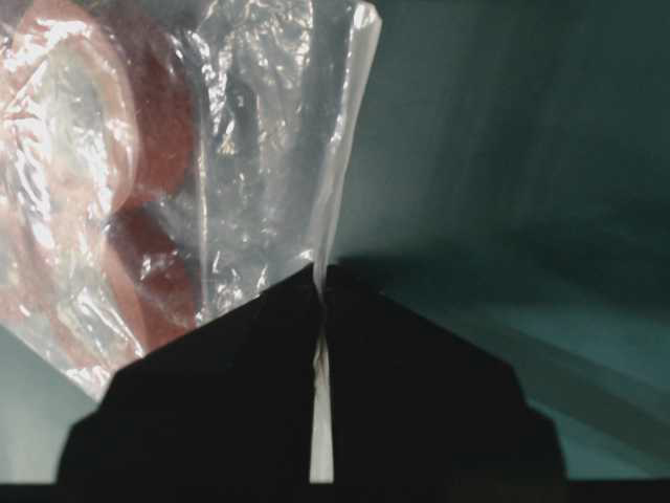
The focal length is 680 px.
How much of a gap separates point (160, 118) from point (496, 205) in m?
0.081

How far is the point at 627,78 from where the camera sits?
11.2 centimetres

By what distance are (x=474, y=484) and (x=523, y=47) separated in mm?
79

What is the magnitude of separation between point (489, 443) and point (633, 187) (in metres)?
0.061

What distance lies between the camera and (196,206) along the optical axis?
0.168 m

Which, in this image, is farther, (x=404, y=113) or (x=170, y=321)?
(x=170, y=321)

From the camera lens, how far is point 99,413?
8.0 cm

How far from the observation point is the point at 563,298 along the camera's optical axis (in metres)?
0.130

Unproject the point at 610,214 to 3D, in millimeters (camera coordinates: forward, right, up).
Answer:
(120, 49, 8)

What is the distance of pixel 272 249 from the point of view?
162mm

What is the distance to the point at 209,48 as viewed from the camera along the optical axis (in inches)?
5.95

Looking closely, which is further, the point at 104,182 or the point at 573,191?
the point at 104,182

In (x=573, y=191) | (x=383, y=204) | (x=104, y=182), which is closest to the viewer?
(x=573, y=191)

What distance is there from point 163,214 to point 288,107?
48 millimetres

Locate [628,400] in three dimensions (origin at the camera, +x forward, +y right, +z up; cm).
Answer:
(12.7, 5.6, -2.6)

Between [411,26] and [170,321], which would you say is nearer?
[411,26]

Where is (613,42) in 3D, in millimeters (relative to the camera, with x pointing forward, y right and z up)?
(111, 46, 36)

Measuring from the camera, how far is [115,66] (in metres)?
0.160

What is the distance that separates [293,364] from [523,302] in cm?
5.2

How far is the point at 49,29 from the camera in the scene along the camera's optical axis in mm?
172

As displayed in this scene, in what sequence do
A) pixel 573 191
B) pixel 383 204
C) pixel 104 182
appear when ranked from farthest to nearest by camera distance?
pixel 104 182 > pixel 383 204 > pixel 573 191

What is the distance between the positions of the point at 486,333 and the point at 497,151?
38mm

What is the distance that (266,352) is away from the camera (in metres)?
0.099
